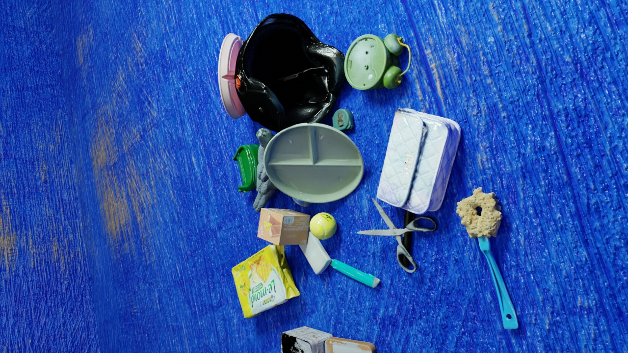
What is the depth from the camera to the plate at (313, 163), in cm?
103.0
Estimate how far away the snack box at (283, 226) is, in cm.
115.1
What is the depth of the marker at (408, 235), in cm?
94.6
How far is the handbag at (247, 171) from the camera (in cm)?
130.8
